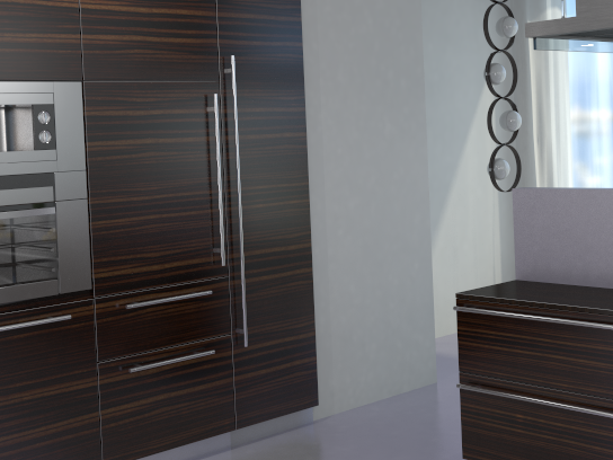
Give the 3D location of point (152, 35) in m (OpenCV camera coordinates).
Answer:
(-0.75, -0.94, 4.77)

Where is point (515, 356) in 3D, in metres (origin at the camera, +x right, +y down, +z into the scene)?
(0.91, 0.55, 4.41)

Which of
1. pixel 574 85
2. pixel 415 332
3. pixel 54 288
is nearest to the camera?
pixel 54 288

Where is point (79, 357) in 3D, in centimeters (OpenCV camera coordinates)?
(-103, 58, 458)

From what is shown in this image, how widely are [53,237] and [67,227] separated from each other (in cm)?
8

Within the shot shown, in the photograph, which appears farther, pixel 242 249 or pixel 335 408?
pixel 335 408

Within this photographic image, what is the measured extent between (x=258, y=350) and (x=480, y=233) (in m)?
3.33

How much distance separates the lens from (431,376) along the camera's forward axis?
6.41 m

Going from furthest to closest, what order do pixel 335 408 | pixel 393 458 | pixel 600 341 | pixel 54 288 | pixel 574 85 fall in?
pixel 574 85
pixel 335 408
pixel 393 458
pixel 54 288
pixel 600 341

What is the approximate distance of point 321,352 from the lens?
5.73m

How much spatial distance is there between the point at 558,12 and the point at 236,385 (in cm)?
441

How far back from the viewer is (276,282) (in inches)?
212

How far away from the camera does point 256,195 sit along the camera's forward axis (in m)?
5.27

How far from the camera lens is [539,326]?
4311 mm

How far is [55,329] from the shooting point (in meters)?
4.49

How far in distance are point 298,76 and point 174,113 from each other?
87 cm

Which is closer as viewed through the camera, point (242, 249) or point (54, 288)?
point (54, 288)

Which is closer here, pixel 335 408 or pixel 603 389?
pixel 603 389

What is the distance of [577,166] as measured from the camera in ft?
26.0

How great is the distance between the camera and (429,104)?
7654 millimetres

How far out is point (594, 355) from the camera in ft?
13.6

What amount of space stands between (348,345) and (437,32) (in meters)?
2.95

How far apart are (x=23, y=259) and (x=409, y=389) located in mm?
2808
